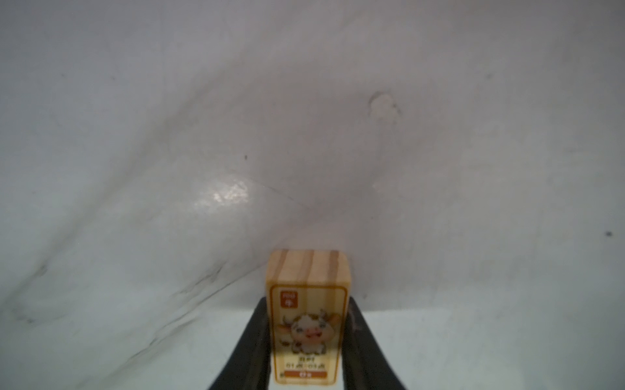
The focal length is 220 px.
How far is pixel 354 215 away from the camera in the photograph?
0.258 ft

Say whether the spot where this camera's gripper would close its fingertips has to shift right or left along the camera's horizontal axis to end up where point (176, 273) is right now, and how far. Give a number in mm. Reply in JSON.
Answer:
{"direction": "left", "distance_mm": 53}

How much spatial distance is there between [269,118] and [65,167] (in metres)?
0.072

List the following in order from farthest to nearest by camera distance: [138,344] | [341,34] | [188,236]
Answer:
[138,344], [188,236], [341,34]

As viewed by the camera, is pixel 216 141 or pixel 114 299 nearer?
pixel 216 141

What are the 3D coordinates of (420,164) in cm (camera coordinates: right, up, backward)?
(3.7, 0.6, -7.0)

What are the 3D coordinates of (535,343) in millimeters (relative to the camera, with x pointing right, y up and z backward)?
(108, -70, -103)

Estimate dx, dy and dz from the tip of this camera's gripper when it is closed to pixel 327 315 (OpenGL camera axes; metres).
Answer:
(0.009, 0.008, 0.018)

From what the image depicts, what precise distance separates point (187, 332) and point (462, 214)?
5.15 inches

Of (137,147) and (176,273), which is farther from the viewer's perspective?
(176,273)

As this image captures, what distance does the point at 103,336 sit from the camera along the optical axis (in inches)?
4.33

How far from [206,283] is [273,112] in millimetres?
74

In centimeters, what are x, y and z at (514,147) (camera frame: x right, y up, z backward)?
(6.4, 1.1, -6.7)

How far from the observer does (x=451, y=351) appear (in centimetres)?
10.7

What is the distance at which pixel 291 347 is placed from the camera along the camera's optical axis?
8.0 centimetres

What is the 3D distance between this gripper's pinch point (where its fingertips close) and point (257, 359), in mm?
33

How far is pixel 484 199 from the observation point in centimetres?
7.4

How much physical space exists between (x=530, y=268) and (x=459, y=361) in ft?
0.195

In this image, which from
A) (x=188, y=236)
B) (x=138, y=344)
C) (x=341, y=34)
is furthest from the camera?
(x=138, y=344)

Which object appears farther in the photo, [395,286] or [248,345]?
[395,286]

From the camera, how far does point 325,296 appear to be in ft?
0.239

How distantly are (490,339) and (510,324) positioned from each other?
0.038ft

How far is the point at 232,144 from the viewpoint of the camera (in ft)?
0.228

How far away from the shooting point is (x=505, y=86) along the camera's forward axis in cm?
6.1

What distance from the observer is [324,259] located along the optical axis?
81 mm

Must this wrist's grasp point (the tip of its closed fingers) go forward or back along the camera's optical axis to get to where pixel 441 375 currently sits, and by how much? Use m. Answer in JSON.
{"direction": "forward", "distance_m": 0.021}

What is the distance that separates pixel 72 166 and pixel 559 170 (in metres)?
0.160
